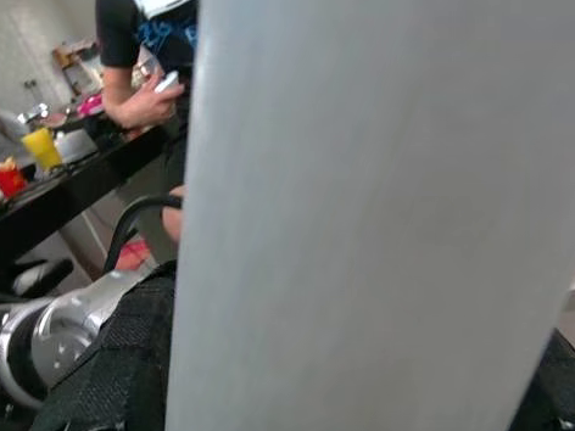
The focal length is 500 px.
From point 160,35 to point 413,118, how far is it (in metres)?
1.081

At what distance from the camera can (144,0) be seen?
39.42 inches

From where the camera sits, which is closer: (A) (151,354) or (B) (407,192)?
(B) (407,192)

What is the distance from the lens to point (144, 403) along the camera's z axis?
0.063 m

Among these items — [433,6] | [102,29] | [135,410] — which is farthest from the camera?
[102,29]

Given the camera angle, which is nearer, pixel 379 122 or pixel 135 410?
pixel 379 122

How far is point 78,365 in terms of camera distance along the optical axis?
0.066m

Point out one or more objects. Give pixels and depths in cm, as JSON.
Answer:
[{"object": "person", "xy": [151, 48], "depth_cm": 103.3}]

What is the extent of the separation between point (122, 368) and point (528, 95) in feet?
0.184

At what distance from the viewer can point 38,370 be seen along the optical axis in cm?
27.1

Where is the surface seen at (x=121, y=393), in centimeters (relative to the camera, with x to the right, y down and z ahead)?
(-2.1, 2.3, 6.1)

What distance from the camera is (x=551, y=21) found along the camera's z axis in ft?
0.131

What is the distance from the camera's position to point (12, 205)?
102.8 cm

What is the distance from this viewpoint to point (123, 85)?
106.7 centimetres

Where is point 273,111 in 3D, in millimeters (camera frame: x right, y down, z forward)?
(-1, -9, 42)

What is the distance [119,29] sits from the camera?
3.372 feet

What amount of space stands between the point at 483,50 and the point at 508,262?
0.066 feet

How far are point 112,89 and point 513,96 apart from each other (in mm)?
1132
